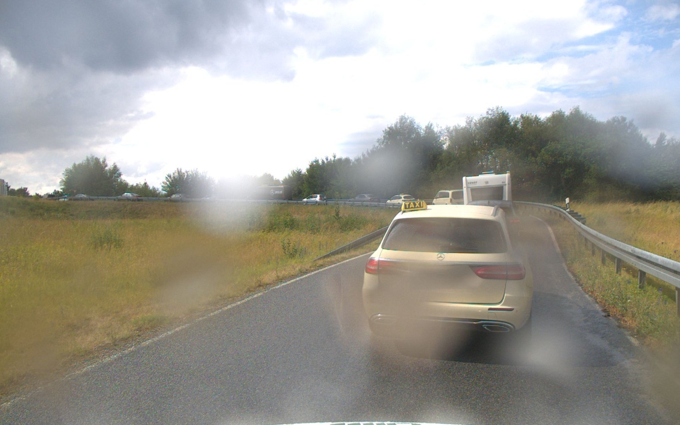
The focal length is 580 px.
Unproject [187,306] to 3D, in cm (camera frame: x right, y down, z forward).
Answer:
(-223, 131, 843)

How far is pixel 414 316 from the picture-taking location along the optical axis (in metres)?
5.64

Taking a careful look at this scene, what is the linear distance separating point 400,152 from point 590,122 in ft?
76.4

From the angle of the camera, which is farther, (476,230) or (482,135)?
(482,135)

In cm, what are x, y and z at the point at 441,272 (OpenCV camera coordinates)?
(99, 56, 565)

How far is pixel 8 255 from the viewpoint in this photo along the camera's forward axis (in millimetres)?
15214

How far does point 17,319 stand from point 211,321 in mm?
2854

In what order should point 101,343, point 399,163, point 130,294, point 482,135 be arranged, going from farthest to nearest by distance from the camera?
point 399,163
point 482,135
point 130,294
point 101,343

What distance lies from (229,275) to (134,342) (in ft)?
22.4

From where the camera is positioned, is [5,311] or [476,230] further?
[5,311]

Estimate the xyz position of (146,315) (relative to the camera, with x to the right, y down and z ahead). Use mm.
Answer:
(-2612, 1331, 7814)

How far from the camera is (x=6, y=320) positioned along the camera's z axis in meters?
8.08

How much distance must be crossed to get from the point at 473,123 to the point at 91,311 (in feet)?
230

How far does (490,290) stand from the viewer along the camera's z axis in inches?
216

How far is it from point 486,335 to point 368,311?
1.17 meters

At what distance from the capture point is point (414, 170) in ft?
242

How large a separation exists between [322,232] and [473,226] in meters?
23.4

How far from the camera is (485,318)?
5477 millimetres

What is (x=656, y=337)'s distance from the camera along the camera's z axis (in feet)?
20.7

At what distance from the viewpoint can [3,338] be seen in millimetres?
6963

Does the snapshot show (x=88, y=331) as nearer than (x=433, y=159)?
Yes

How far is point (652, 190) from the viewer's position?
205 ft

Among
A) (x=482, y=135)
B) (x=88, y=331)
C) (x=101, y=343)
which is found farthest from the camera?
(x=482, y=135)
